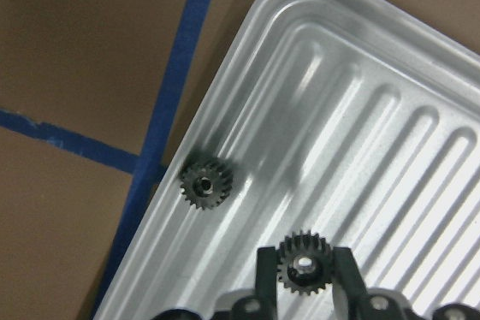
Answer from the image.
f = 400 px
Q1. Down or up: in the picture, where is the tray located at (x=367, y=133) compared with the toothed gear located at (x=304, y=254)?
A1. up

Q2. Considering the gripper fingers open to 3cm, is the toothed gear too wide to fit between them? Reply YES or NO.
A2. NO

